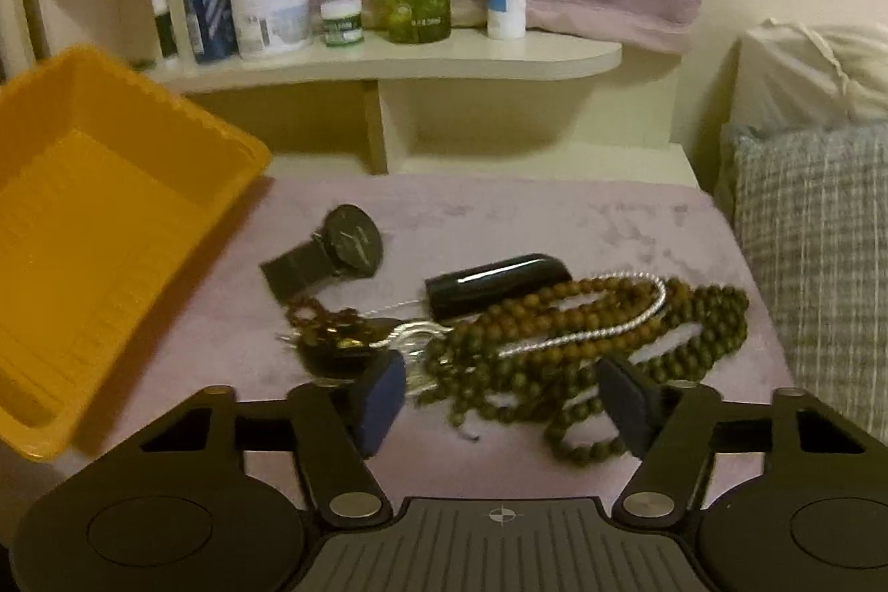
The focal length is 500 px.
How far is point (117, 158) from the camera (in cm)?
30.6
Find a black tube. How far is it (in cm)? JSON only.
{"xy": [496, 280], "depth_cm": 25.5}
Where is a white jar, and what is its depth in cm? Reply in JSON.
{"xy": [272, 17], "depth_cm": 31.5}
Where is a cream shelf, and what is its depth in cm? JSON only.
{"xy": [503, 57], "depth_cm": 30.3}
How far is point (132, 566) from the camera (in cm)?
3.5
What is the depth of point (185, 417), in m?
0.072
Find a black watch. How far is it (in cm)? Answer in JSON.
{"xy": [353, 240], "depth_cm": 27.5}
